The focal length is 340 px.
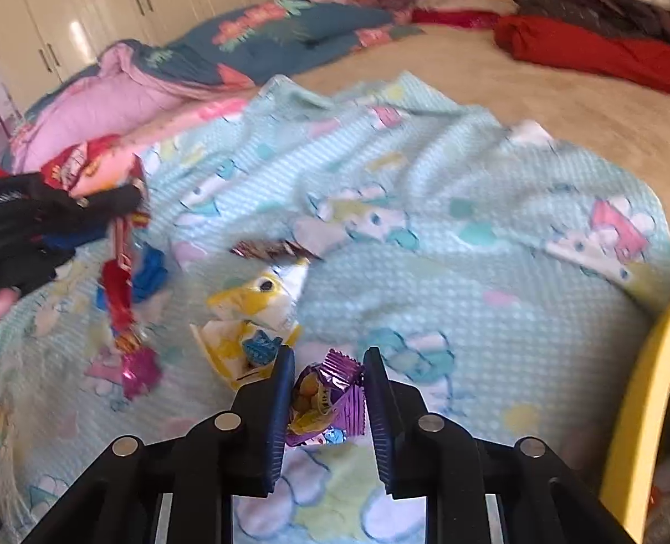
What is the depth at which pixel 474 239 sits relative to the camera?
0.205 m

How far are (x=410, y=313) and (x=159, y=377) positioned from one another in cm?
16.6

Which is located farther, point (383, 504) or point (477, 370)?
point (477, 370)

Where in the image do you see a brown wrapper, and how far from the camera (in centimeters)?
(271, 249), 25.0 centimeters

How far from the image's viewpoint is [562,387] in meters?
0.135

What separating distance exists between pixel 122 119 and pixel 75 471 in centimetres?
107.2

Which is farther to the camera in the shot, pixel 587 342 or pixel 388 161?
pixel 388 161

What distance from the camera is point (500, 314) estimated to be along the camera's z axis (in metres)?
0.165

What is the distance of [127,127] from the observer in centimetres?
88.0

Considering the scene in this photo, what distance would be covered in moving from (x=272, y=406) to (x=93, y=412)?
0.664 ft

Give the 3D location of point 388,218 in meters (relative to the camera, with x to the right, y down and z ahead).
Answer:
(0.038, -0.037, 0.234)

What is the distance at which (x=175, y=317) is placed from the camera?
235mm

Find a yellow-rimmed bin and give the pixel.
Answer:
(664, 353)

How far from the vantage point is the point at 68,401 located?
0.662 ft

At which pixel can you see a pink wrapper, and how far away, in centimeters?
(141, 370), 17.7 centimeters

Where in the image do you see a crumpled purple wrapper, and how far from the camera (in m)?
(335, 394), 0.117 m

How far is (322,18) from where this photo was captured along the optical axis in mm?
715

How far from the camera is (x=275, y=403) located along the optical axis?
8.9 cm

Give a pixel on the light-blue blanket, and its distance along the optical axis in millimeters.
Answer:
(470,298), 174 millimeters

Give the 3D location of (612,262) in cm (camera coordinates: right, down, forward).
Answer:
(17.1, -0.6, 15.7)

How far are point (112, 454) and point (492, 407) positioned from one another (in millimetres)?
152

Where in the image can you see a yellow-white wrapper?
(257, 320)

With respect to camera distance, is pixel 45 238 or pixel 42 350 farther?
pixel 42 350
